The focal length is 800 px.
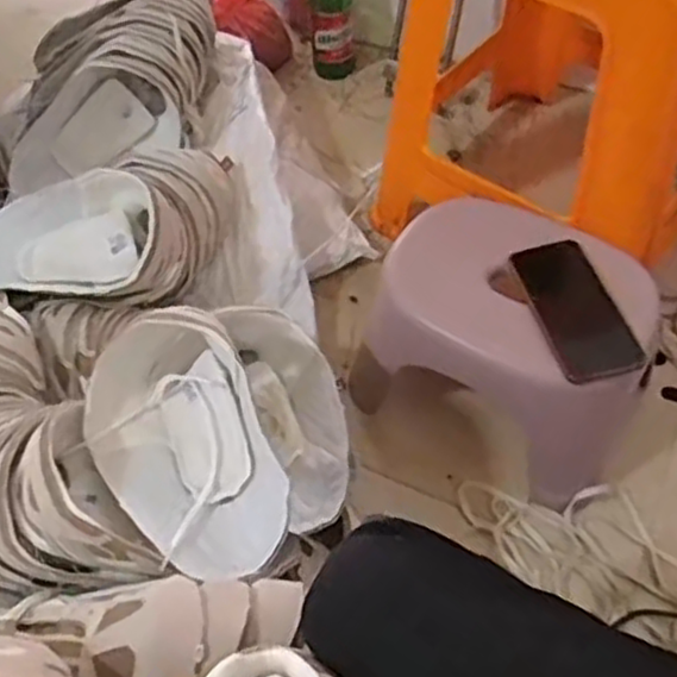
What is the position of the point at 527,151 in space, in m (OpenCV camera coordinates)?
(0.302, -0.299, 1.285)

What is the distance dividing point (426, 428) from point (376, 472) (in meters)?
0.092

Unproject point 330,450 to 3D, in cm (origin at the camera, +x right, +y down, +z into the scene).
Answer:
(-0.8, 10.3, 74.9)

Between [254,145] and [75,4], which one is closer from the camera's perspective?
[254,145]

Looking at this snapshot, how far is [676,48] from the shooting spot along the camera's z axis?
72.1 centimetres

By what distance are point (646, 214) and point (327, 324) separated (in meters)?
0.402

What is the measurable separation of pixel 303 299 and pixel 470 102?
516mm

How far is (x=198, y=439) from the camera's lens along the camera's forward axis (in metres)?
0.696

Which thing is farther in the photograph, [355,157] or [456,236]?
[355,157]

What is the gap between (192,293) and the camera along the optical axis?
1017 mm

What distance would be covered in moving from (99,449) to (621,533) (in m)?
0.545

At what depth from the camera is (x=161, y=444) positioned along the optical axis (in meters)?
0.712

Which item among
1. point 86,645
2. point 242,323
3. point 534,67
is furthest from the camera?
point 534,67

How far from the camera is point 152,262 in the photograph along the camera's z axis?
90.8 cm

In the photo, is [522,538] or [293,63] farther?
[293,63]

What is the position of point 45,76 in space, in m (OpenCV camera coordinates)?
(-0.413, -0.369, 1.088)

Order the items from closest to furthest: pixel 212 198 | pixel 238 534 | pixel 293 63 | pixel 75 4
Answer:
pixel 238 534 → pixel 212 198 → pixel 293 63 → pixel 75 4

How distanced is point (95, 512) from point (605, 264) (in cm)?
54.4

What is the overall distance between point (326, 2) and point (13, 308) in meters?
0.751

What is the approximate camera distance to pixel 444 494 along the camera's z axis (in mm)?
905

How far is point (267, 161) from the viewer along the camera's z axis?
1.045 m

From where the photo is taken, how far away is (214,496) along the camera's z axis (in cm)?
66.4

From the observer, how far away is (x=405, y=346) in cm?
83.6
